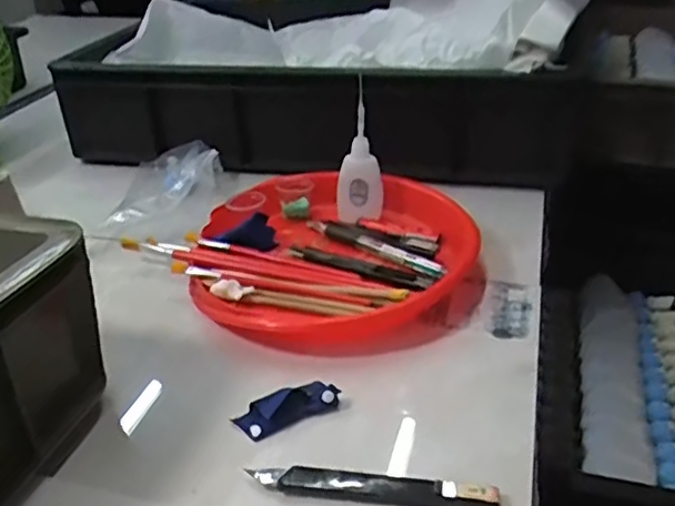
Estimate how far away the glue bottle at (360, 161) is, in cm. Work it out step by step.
Edges: (360, 74), (360, 220)
Actual size ≈ 13.7 cm
Size in pixels = 220 − 74 = 146 px
Focal length ≈ 670 px
Depth = focal length × actual size / size in pixels = 670 × 13.7 / 146 = 62.9 cm
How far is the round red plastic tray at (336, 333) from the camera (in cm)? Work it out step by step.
Edges: (189, 281), (482, 298)
Actual size ≈ 25.1 cm
Size in pixels = √((482 − 189)² + (298 − 281)²) = 293 px
Depth = focal length × actual size / size in pixels = 670 × 25.1 / 293 = 57.4 cm
